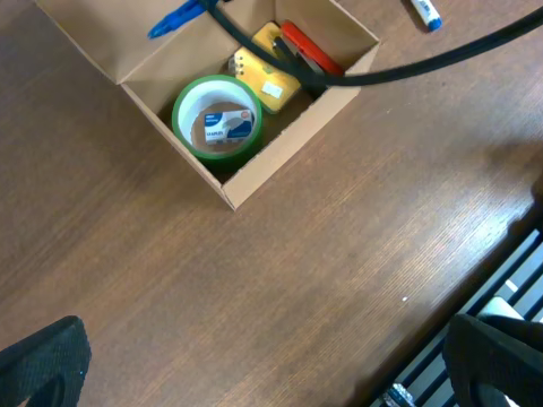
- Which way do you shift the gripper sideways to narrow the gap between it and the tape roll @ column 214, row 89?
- left
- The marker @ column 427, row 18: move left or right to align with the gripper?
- left
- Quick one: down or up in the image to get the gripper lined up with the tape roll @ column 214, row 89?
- up
